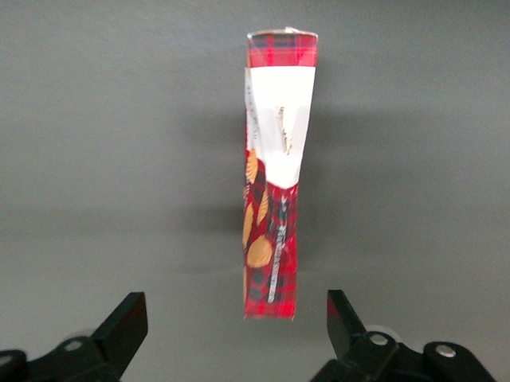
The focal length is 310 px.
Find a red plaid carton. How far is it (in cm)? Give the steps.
Position in the image: (272, 171)
Edges: (263, 317), (283, 29)
Span in pixels = sqrt((283 - 263)^2 + (317 - 29)^2) = 289 px
True span ≈ 20.9 cm
Depth = focal length * true span / span in pixels = 310 * 20.9 / 289 = 22.4 cm
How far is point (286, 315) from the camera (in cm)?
25.0
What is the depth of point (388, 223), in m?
0.33
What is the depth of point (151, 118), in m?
0.29
